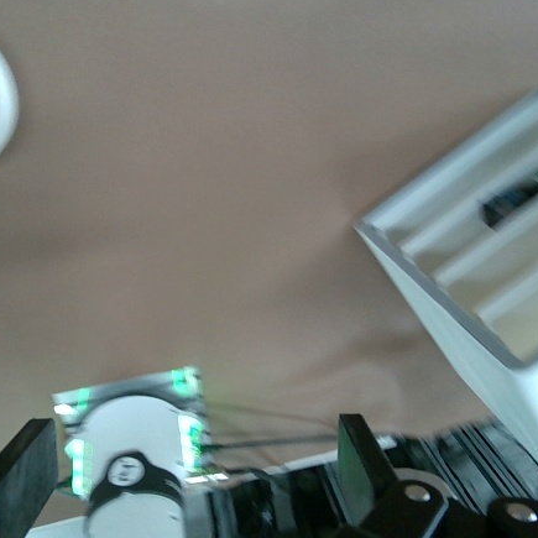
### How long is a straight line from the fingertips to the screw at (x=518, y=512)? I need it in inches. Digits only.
3.8

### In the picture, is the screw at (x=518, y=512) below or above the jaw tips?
below

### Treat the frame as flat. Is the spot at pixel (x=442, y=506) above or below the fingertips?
below

